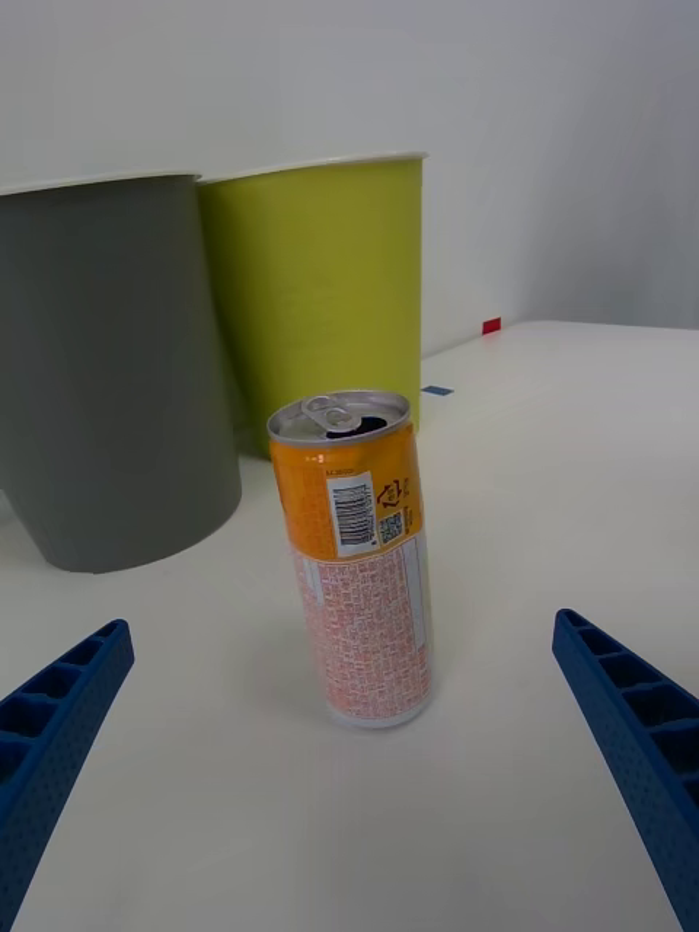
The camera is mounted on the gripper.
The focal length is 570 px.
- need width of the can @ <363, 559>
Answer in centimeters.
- Roughly 4.9 centimeters.
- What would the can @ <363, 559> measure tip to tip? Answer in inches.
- Best guess, 5.4 inches.
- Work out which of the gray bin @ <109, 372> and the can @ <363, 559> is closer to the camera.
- The can is the nearer one.
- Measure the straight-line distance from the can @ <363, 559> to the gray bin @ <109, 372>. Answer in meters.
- Approximately 0.210 meters.
